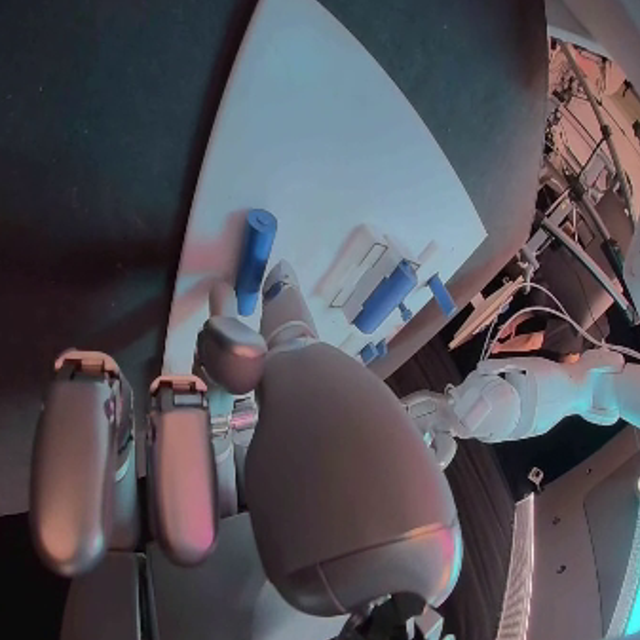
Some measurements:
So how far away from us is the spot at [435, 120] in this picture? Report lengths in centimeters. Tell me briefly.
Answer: In this image, the depth of the spot at [435, 120] is roughly 13.7 cm.
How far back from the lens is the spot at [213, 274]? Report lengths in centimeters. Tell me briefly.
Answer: The range from the camera to the spot at [213, 274] is 12.4 cm.
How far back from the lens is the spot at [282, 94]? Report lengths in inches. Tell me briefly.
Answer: The distance between the lens and the spot at [282, 94] is 3.3 in.
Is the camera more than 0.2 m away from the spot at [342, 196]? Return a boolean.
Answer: False
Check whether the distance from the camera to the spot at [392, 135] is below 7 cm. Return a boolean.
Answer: False
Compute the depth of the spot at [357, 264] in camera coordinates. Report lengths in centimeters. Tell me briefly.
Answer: From the viewpoint of this photo, the spot at [357, 264] is 17.9 cm away.
